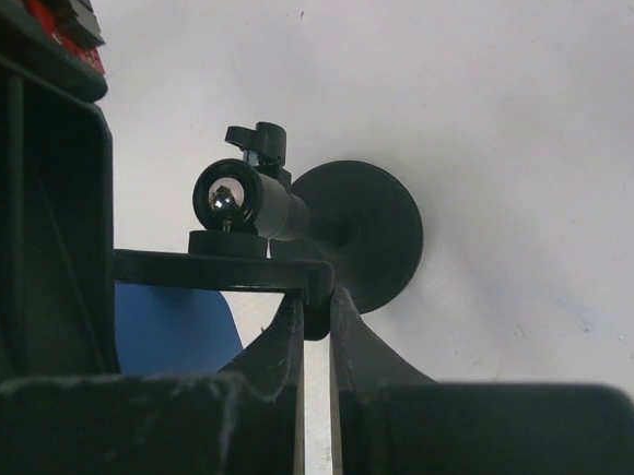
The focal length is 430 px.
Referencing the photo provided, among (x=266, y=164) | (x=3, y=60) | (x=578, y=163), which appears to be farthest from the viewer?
(x=578, y=163)

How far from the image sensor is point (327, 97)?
341 millimetres

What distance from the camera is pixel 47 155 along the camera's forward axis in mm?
84

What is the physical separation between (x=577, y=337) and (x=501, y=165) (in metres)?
0.12

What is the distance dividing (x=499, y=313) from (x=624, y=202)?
4.09 inches

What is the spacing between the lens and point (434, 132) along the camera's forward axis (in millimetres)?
309

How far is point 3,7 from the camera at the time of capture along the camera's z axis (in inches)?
2.63

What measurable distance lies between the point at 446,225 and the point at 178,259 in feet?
0.69

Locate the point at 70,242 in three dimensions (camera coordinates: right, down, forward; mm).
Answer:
(-49, 1, 85)

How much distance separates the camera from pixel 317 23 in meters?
0.36

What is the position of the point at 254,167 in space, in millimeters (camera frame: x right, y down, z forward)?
(-22, -24, 151)

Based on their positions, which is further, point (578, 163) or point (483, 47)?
point (483, 47)

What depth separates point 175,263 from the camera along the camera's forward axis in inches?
5.30

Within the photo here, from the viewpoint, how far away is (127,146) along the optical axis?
399 mm

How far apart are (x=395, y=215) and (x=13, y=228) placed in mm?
249

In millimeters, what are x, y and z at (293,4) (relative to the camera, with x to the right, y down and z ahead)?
(-20, -198, 366)

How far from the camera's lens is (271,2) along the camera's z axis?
37.4 centimetres

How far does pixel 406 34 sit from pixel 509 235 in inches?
6.78

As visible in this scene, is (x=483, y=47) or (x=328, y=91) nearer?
(x=483, y=47)

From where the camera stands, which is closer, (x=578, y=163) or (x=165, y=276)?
(x=165, y=276)

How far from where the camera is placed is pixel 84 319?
8.1 centimetres

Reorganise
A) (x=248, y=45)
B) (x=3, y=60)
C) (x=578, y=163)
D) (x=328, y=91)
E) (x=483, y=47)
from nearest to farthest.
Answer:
(x=3, y=60) → (x=578, y=163) → (x=483, y=47) → (x=328, y=91) → (x=248, y=45)

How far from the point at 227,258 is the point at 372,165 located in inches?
7.67
